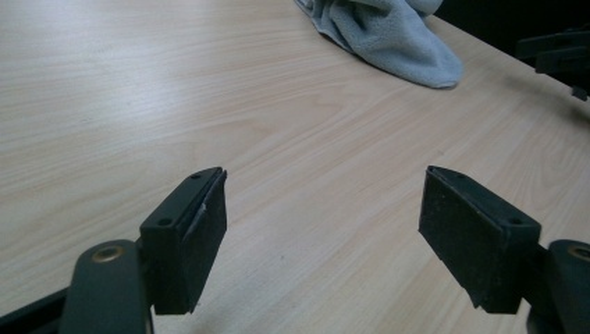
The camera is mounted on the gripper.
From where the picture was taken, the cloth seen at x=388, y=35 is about 32.1 cm away.
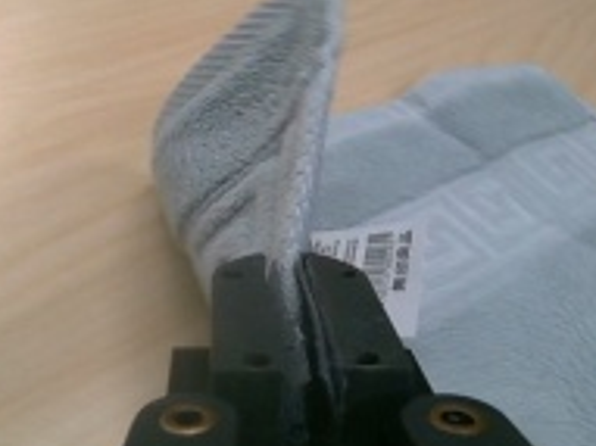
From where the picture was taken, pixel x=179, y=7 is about 32.5 cm away.
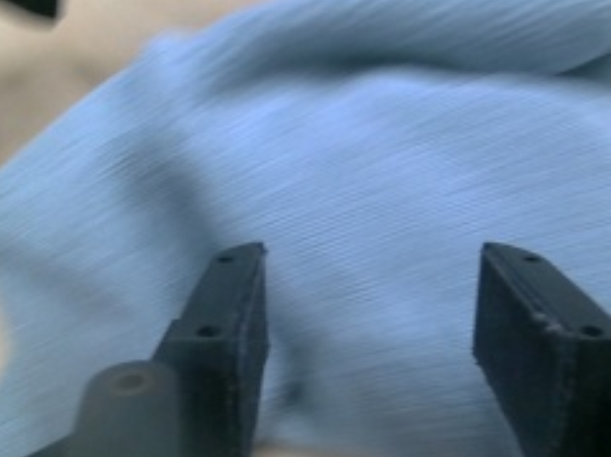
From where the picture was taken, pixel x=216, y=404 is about 7.0 cm away.
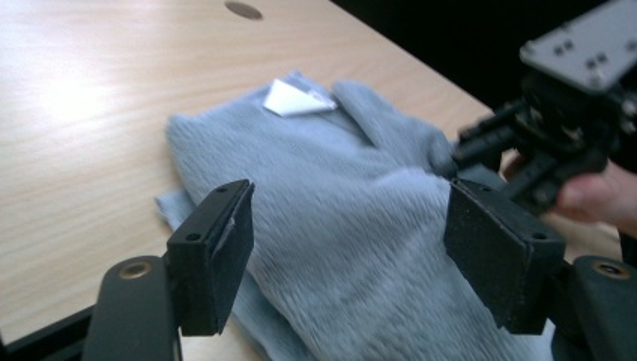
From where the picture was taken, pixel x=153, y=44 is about 29.0 cm away.
